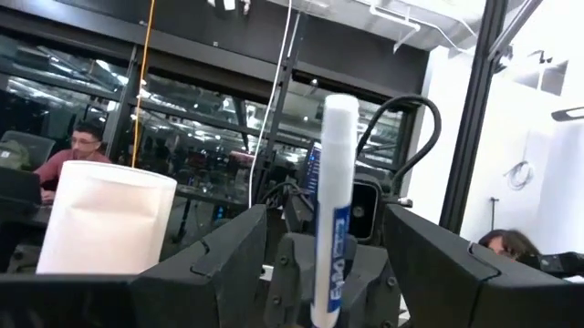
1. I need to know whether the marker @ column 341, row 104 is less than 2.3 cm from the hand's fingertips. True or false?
False
